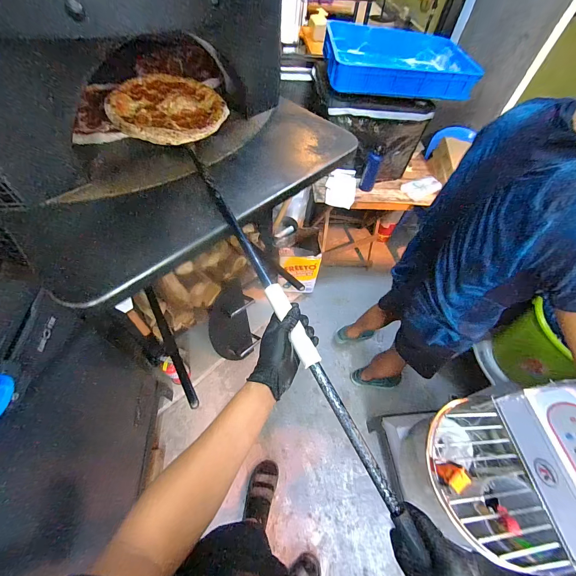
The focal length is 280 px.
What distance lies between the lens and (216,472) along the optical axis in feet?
1.20

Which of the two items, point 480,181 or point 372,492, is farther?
point 372,492

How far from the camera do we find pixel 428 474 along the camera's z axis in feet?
2.75

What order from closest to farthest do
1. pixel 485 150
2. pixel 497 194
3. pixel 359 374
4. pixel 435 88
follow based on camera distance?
pixel 497 194, pixel 485 150, pixel 435 88, pixel 359 374

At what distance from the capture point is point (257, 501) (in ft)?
3.90

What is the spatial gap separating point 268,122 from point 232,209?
1.330 feet

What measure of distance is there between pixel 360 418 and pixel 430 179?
127.7 centimetres

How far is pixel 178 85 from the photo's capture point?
0.77 metres

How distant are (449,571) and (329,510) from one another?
1127 millimetres

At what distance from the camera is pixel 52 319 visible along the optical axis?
0.67m

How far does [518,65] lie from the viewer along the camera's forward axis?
56.35 inches

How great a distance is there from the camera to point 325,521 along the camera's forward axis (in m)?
1.23

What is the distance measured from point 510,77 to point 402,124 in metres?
0.76

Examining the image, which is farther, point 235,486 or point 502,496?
point 235,486

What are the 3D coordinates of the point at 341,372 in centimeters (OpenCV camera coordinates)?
(29.6, 47.2, 158.9)

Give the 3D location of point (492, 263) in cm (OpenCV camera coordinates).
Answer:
(40.9, -4.8, 56.7)

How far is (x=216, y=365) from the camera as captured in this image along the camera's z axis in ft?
5.12

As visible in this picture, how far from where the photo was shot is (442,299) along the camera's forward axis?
726 mm

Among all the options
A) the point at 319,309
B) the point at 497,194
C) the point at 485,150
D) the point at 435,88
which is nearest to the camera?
the point at 497,194

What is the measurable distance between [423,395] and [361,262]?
37.26 inches

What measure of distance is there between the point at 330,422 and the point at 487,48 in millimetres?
2088

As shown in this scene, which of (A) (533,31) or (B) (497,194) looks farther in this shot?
(A) (533,31)

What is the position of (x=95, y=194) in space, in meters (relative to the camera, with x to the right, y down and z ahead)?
(-0.436, -0.211, 0.644)
